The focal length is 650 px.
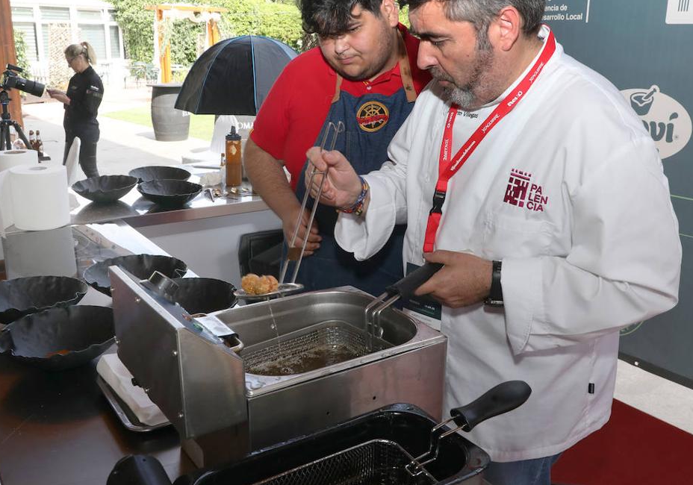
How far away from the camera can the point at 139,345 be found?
103cm

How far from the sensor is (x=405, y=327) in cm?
114

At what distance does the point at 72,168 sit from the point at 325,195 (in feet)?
13.1

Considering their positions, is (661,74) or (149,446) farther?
(661,74)

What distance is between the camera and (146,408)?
45.1 inches

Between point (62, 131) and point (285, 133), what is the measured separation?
1178 cm

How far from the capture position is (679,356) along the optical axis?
2.82 m

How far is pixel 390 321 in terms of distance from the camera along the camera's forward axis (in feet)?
3.87

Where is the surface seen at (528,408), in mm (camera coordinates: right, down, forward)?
(374, 341, 1338)

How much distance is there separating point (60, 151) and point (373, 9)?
5.26m

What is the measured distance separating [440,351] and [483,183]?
1.25ft

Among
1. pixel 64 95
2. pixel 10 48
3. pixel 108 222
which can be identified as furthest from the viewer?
pixel 10 48

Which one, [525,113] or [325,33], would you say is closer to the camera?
[525,113]

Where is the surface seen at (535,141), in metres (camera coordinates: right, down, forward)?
(0.36, -0.19, 1.23)

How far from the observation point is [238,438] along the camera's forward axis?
941 mm

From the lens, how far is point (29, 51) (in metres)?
18.3

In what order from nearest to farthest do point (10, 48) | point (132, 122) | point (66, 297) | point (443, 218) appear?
point (443, 218), point (66, 297), point (10, 48), point (132, 122)

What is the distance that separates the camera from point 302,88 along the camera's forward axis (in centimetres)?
208

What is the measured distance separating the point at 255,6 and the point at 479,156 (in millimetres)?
16614

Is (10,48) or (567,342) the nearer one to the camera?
(567,342)

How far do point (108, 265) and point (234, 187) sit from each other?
159 cm

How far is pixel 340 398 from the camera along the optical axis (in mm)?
1002

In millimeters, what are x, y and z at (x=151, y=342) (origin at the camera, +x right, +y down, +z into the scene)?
(-293, 151, 976)
